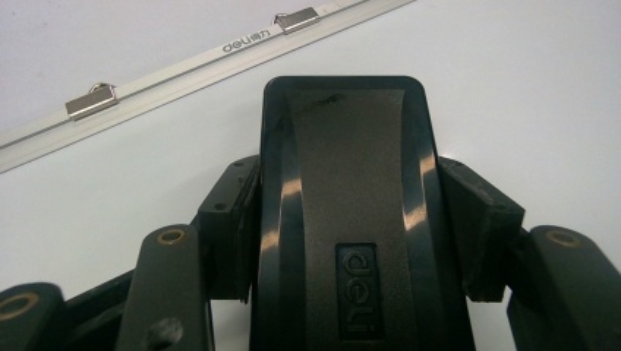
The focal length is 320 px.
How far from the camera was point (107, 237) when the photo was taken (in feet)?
0.359

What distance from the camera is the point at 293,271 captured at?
0.068 metres

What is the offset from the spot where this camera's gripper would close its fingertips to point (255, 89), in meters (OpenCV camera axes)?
(-0.033, -0.038, 0.023)

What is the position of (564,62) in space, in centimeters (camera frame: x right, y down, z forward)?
(11.8, -5.3, 14.6)

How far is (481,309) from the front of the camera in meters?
0.092

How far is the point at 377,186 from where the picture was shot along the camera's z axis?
3.05 inches

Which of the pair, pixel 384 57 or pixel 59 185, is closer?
pixel 59 185

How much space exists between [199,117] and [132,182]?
0.035 m

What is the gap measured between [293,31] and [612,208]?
0.477ft

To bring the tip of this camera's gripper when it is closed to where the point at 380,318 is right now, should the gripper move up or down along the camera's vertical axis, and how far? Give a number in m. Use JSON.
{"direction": "down", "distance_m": 0.027}

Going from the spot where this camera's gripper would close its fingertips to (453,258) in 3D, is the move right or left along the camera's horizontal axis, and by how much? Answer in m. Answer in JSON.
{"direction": "right", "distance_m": 0.022}

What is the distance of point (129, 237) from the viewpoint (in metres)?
0.110

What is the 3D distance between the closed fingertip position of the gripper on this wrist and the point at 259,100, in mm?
50

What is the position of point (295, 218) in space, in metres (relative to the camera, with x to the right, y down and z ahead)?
(-0.004, 0.010, 0.074)

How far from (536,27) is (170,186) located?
184mm

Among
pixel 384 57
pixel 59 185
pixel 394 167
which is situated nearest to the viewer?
pixel 394 167

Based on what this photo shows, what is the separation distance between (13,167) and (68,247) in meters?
0.041

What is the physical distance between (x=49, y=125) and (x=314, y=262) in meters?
0.123

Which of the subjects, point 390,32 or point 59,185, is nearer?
point 59,185

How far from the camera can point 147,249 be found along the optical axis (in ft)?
0.195

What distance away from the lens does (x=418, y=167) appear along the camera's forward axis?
8.0 centimetres

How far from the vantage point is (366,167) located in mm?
80

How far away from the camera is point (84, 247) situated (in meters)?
0.108

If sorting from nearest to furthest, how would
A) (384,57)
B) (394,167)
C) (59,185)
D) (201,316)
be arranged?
(201,316) < (394,167) < (59,185) < (384,57)

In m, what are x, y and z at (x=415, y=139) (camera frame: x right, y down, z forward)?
(0.028, -0.010, 0.084)
